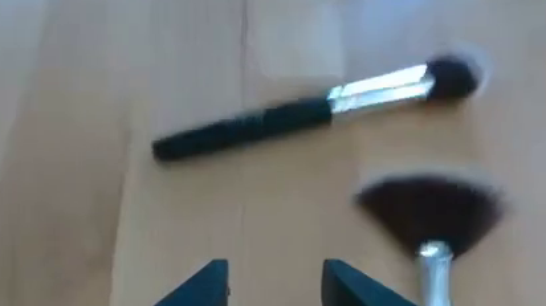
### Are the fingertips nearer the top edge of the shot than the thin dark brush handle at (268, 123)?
No.

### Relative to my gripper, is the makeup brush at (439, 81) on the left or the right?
Right.

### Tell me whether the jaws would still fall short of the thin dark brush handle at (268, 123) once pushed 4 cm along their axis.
Yes.

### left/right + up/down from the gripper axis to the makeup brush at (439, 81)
Right by 7.9 cm, up by 4.2 cm.

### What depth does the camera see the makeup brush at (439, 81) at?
18.9 cm.

